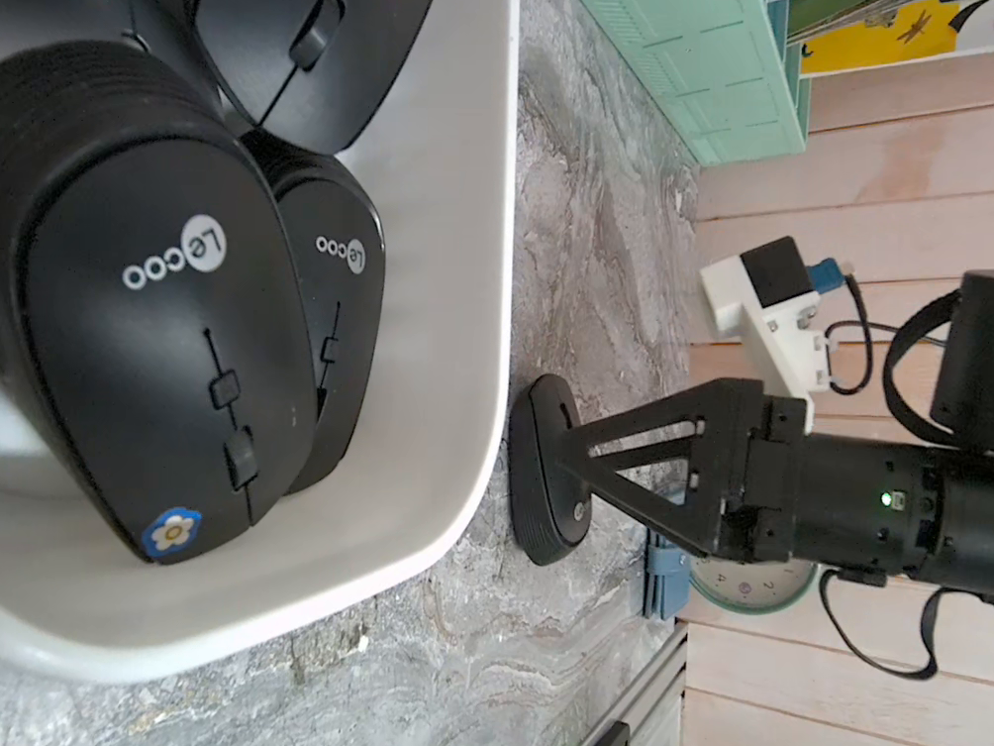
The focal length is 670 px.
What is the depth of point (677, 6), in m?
0.379
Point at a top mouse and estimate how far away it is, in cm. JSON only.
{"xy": [304, 35], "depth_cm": 15.6}
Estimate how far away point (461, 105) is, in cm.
19.6
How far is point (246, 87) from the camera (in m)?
0.156
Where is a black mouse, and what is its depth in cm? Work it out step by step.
Position in the image: (106, 241)
Edge pixels: (4, 378), (267, 192)
Apparent span = √((267 - 4)² + (378 - 192)²) = 322 px
Actual span ≈ 5.6 cm
Depth = focal length · actual span / apparent span = 670 · 5.6 / 322 = 11.7 cm
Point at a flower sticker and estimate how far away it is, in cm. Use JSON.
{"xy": [172, 534], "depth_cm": 14.1}
